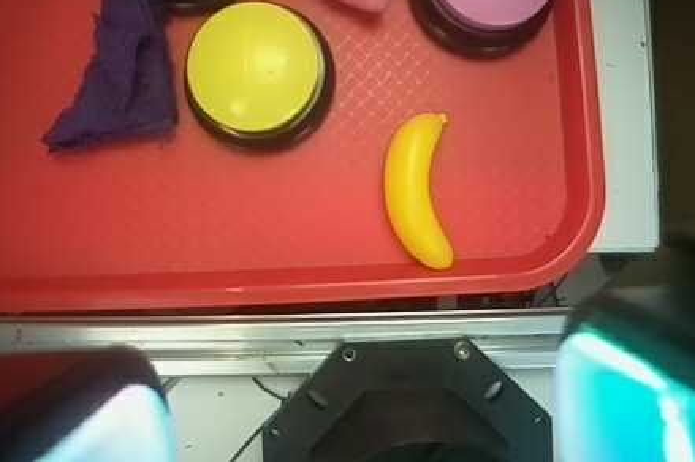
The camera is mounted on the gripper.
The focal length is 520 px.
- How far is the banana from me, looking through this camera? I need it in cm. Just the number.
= 28.8
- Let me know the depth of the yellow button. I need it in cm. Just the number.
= 27.6
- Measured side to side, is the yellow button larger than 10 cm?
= Nope
